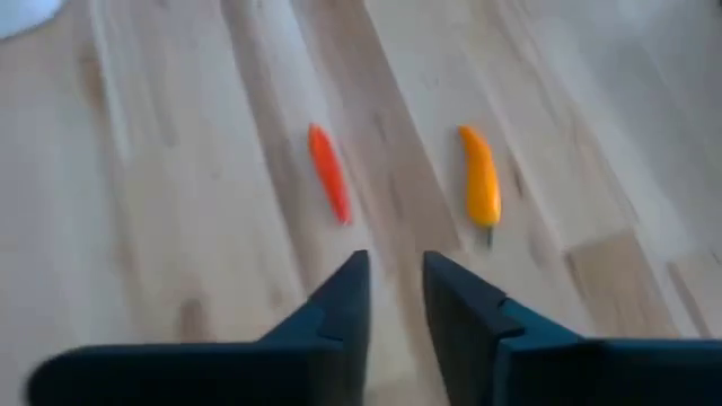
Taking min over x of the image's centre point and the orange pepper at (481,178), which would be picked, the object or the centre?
The centre
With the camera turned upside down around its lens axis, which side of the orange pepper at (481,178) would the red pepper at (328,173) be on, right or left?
Right
